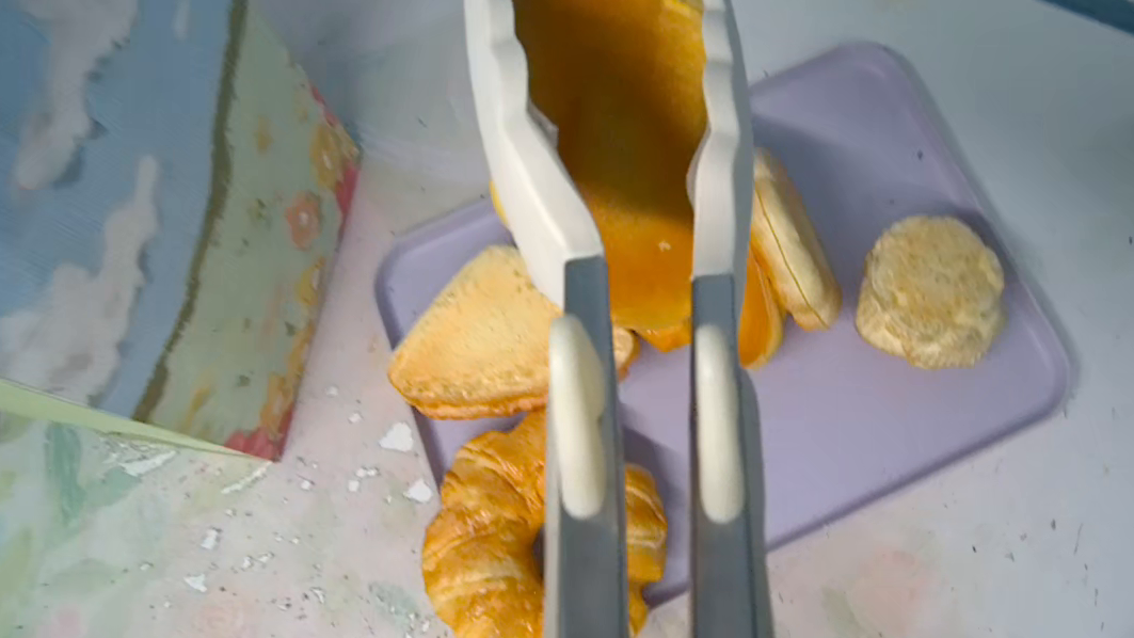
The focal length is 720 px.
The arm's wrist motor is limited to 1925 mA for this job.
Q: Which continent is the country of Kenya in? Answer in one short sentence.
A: Kenya is in Africa.
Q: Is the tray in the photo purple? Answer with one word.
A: Yes
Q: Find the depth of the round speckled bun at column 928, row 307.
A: 405 mm, roughly.
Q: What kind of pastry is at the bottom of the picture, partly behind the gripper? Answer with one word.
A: Croissant
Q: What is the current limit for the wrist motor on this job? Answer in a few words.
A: 1925 mA
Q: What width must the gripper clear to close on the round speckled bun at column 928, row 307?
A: I'd estimate 82 mm.
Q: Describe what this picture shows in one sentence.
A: A gripper with white and grey jaws is over a lilac tray of bread and pastries, with a painted box to the left on a floral surface.
